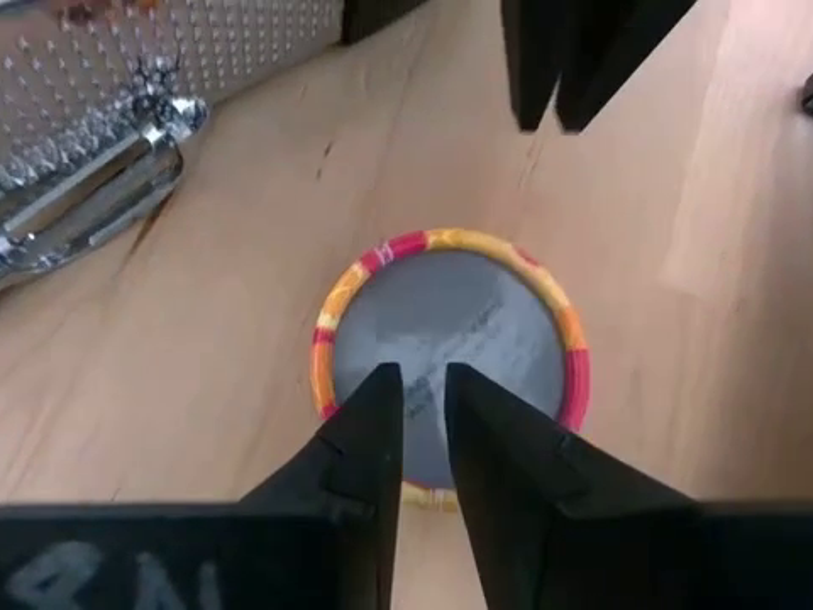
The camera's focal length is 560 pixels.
- Is the grater at (36, 102) found on the right side of the jaws from the camera's view?
- No.
- How far ahead of the fingertips, in the direction they point, is the grater at (36, 102)?
- Approx. 2.9 centimeters.
